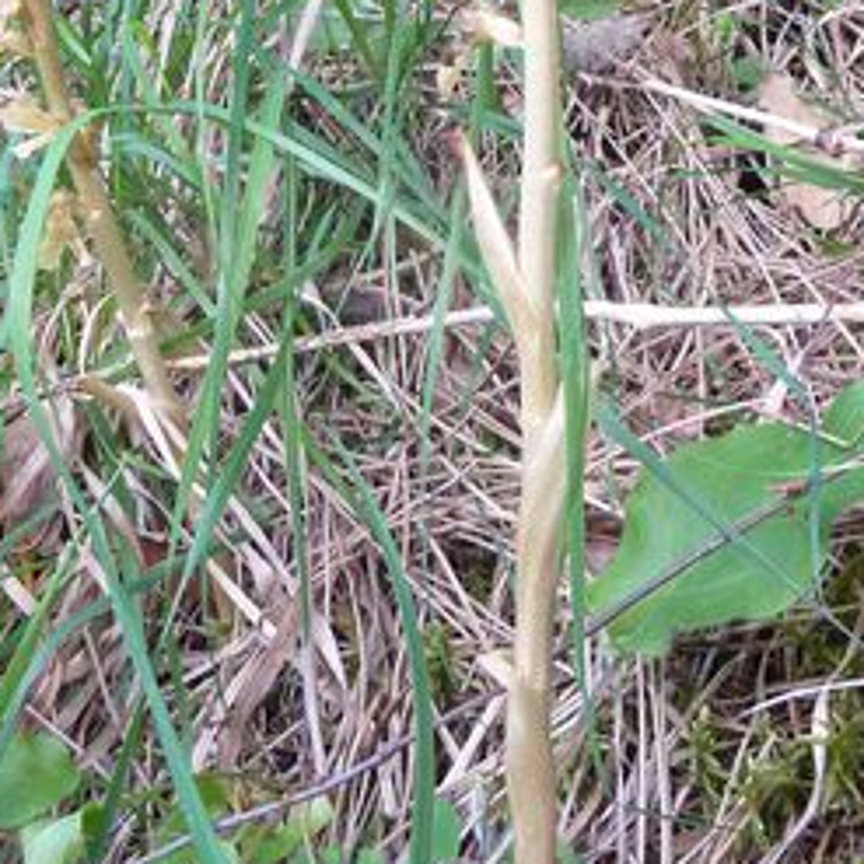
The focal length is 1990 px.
distance camera the brown dead leaf at (x=792, y=134)
Report lengths in meters. Number only.
Answer:
0.489
distance camera the pale yellow stem at (x=536, y=442)
Report lengths in meters. Number only.
Answer:
0.318
distance camera the green foliage at (x=767, y=508)
Report lengths in meters. Number only.
Answer:
0.365
